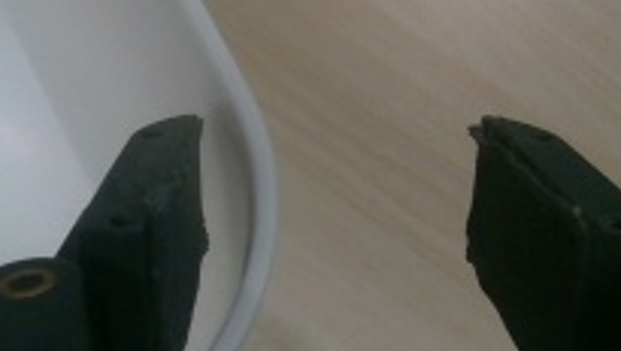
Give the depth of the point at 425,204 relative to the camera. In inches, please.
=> The camera is 7.8 in from the point at 425,204.
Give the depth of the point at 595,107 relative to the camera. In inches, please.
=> The camera is 8.9 in from the point at 595,107.
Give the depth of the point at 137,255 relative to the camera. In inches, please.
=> The camera is 2.8 in from the point at 137,255.
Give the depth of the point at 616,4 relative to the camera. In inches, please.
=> The camera is 9.6 in from the point at 616,4.
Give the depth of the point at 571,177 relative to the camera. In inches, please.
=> The camera is 3.3 in from the point at 571,177.
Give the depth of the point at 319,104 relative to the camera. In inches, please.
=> The camera is 8.0 in from the point at 319,104.
